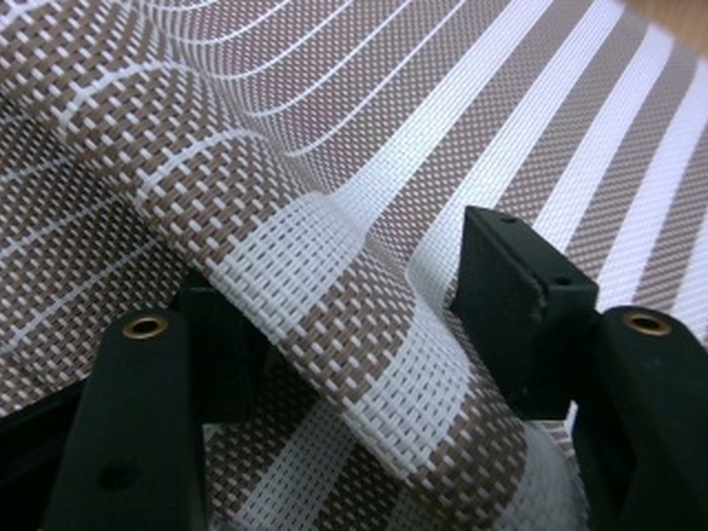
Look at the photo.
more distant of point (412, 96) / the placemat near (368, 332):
point (412, 96)
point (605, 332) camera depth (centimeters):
7.6
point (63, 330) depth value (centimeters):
8.6
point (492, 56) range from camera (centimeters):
16.3
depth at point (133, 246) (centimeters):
9.7
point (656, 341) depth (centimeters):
7.3
